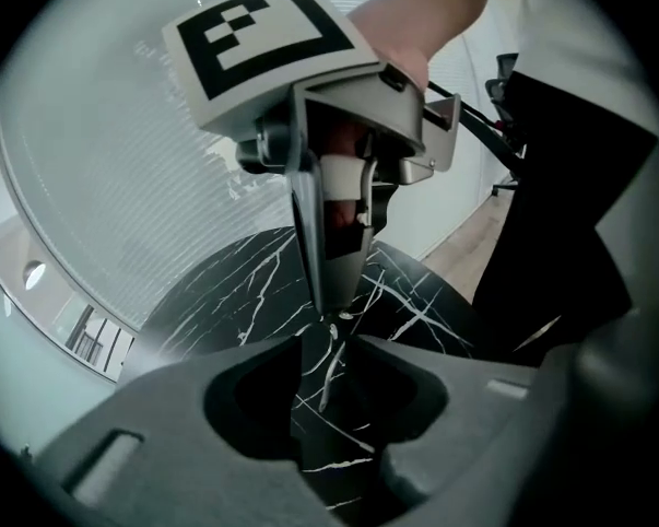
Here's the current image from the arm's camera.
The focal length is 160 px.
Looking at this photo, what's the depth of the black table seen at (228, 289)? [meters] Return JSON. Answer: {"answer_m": 0.283}
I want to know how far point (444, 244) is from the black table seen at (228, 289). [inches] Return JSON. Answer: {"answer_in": 55.9}
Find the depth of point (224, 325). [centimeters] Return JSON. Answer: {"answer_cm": 22.2}
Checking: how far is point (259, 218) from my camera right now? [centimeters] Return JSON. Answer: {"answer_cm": 51.7}
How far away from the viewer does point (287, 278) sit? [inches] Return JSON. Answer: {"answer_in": 9.5}
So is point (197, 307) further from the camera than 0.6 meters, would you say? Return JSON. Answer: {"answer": false}
